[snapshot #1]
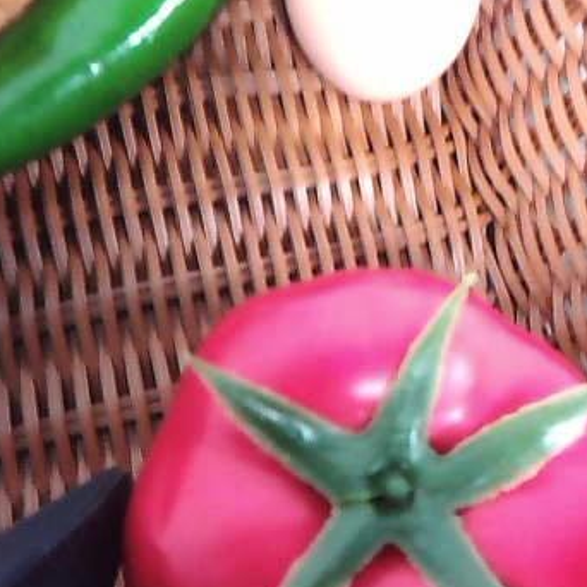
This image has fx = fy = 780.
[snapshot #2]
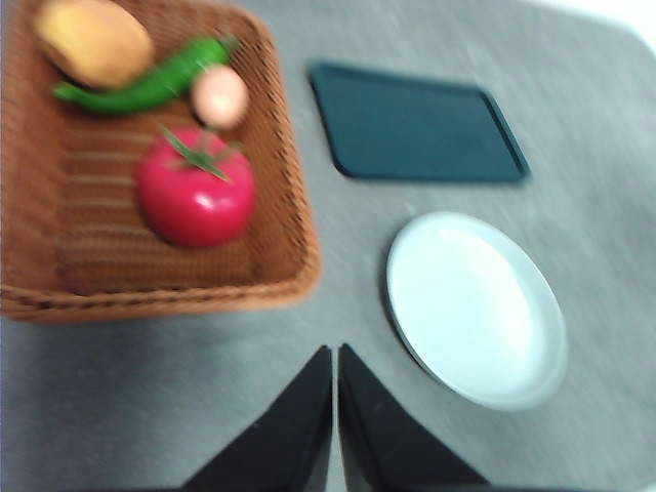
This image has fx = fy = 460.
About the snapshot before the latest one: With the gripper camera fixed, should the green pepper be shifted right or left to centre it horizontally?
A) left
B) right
B) right
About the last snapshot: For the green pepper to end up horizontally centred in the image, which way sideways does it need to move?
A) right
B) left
A) right
